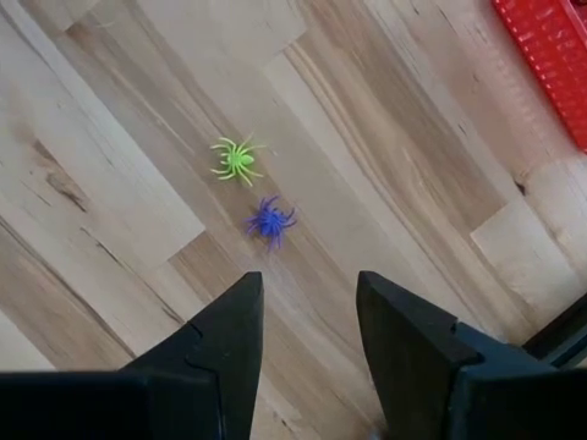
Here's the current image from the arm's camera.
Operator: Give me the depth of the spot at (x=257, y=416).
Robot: 10.5 in
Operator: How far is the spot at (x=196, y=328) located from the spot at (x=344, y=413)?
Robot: 9.4 in
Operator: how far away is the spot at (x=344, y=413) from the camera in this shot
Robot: 10.8 in
